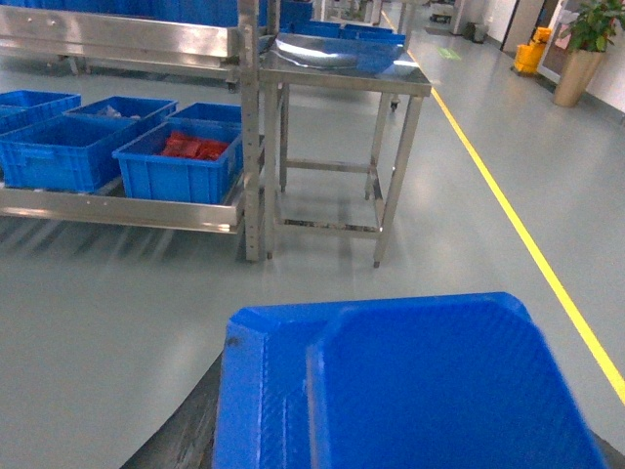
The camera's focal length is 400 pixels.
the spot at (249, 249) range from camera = 161 cm
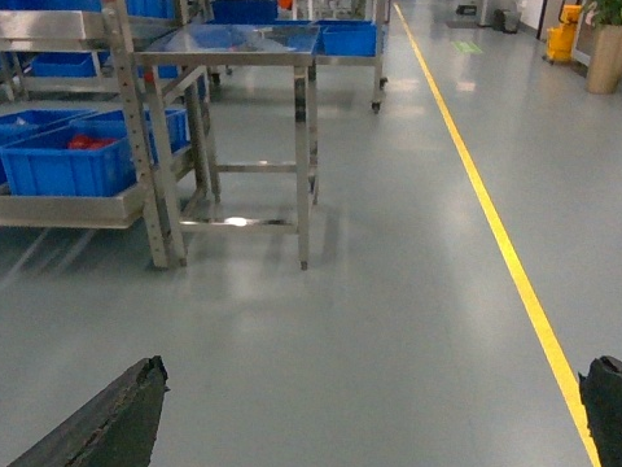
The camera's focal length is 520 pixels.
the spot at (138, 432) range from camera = 8 cm
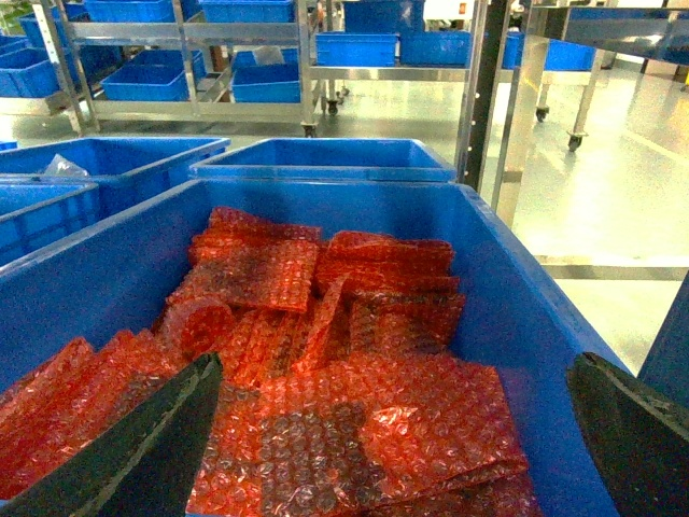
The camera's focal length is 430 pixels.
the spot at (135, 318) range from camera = 40 cm
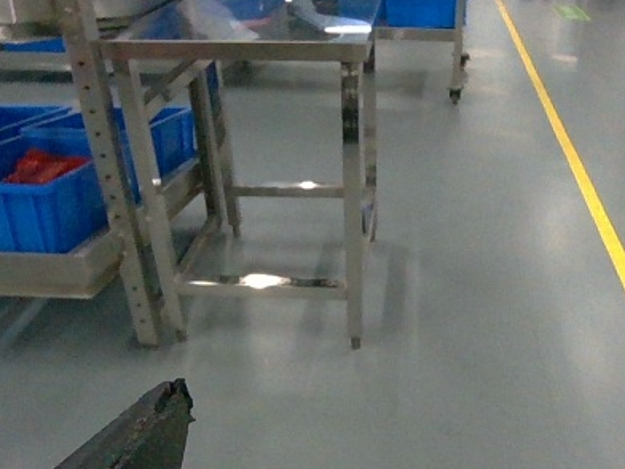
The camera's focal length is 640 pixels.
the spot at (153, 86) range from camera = 155 cm
